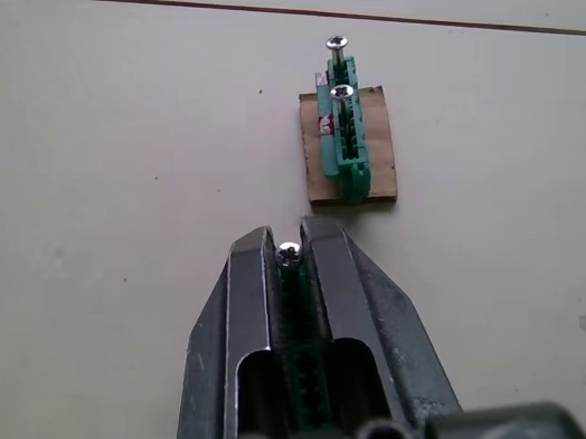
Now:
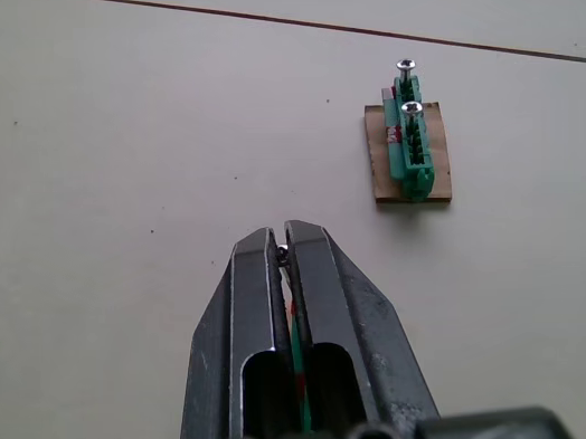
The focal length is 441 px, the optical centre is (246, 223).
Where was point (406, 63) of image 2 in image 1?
[337, 40]
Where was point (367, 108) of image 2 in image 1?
[302, 97]
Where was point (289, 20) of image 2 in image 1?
[217, 5]
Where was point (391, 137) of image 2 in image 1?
[324, 129]
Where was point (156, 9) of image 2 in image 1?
[74, 1]
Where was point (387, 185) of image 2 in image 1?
[322, 185]
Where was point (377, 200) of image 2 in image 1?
[312, 203]
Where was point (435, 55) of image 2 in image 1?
[376, 34]
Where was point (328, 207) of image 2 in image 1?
[257, 213]
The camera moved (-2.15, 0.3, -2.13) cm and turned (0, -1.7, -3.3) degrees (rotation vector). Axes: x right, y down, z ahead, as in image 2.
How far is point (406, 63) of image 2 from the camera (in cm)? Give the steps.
Match in image 1: (337, 40)
Lens distortion: small
With the camera's turn undone = (337, 40) rotated by (0, 1.7, 3.3) degrees = (361, 45)
Shift in x = 361 - 406 = -45 px
Pixels from centre = 361 - 246 = 115 px
Depth = (focal length × move right - pixels from centre × move ahead) / shift = (441 × (-2.15) - 115 × (-2.13)) / (-45) = (-948.15 - (-244.95)) / (-45) = -703.2 / (-45) = 15.6 cm
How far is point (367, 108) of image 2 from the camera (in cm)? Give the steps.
Match in image 1: (302, 97)
Lens distortion: small
With the camera's turn undone = (302, 97) rotated by (0, 1.7, 3.3) degrees = (323, 100)
Shift in x = 323 - 367 = -44 px
Pixels from centre = 323 - 246 = 77 px
Depth = (focal length × move right - pixels from centre × move ahead) / shift = (441 × (-2.15) - 77 × (-2.13)) / (-44) = (-948.15 - (-164.01)) / (-44) = -784.14 / (-44) = 17.8 cm
